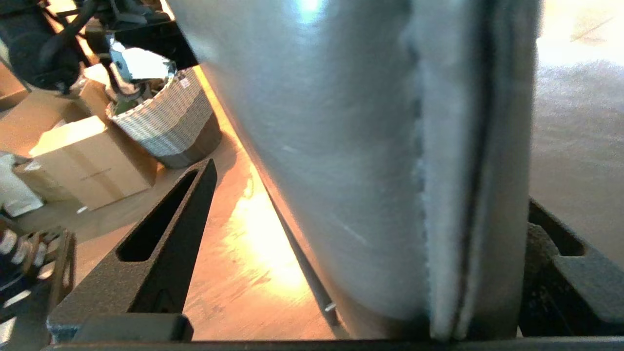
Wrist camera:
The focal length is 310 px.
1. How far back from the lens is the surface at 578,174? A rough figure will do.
~90cm
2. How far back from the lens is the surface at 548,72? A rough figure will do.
~130cm
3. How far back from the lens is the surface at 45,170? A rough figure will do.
~126cm
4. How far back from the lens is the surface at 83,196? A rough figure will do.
~136cm
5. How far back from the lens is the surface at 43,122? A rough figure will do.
~136cm
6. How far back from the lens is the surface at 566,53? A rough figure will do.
~137cm
